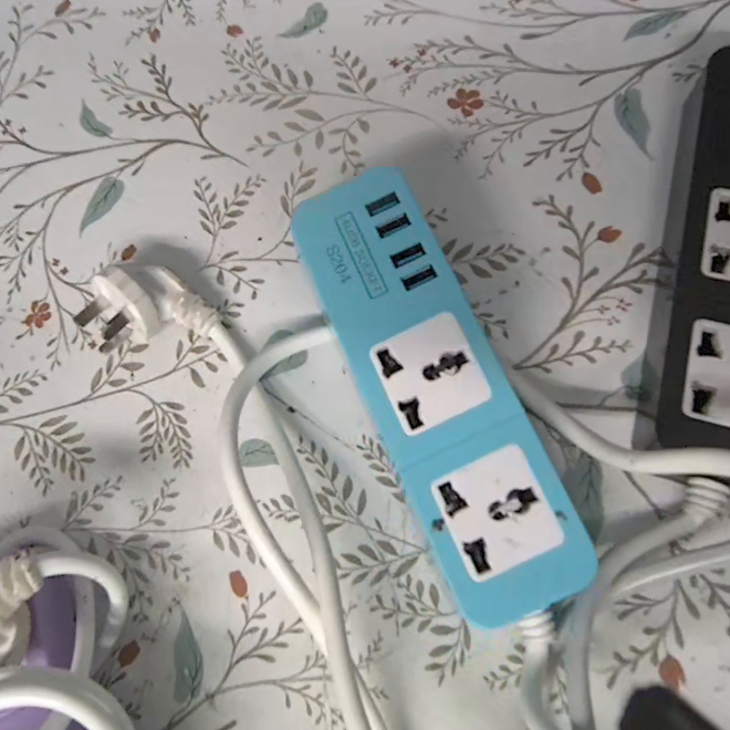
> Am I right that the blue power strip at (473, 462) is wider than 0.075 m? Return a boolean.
False
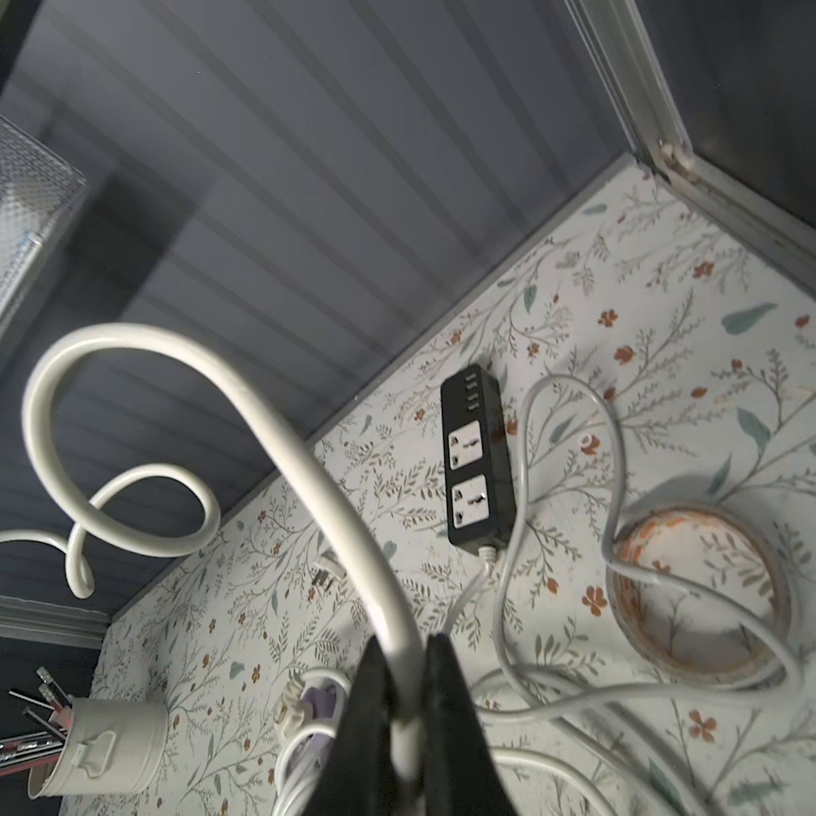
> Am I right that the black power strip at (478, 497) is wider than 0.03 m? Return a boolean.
True
